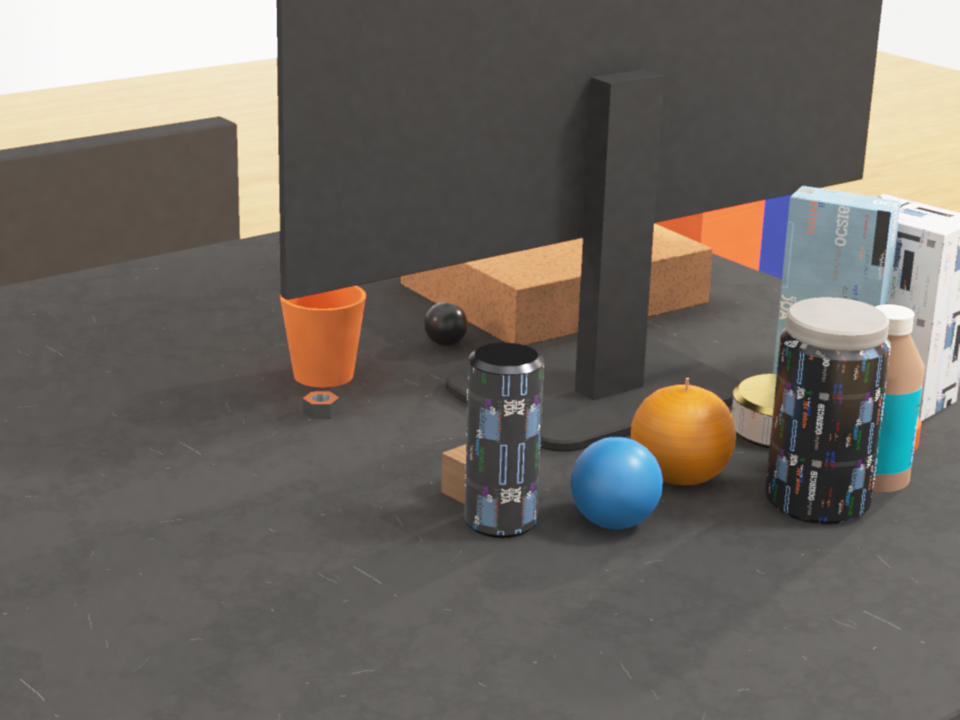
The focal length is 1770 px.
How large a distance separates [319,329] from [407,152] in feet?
0.748

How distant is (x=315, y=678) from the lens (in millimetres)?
1099

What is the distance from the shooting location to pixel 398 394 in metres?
1.510

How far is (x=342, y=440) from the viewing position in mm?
1422

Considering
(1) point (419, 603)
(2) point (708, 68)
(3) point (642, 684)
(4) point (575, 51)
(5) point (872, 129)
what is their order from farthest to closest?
(5) point (872, 129) > (2) point (708, 68) > (4) point (575, 51) > (1) point (419, 603) > (3) point (642, 684)

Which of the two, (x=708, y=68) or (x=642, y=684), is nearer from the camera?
(x=642, y=684)

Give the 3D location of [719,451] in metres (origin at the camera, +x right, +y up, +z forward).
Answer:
(0.180, -0.069, 1.330)

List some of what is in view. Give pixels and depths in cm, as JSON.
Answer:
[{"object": "can", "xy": [503, 439], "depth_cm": 124.1}, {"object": "cup", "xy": [324, 335], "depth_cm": 149.4}]

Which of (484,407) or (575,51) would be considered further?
(575,51)

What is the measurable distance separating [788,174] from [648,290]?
0.638 ft

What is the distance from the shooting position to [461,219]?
1.372m

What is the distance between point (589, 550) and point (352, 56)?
391 mm

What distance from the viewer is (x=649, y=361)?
1568 mm

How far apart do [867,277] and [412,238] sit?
0.378 m

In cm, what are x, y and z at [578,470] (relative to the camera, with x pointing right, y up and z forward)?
(7.1, -8.0, 127.4)

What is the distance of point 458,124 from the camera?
1.341m

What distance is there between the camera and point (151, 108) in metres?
5.778

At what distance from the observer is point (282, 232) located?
1.284 m
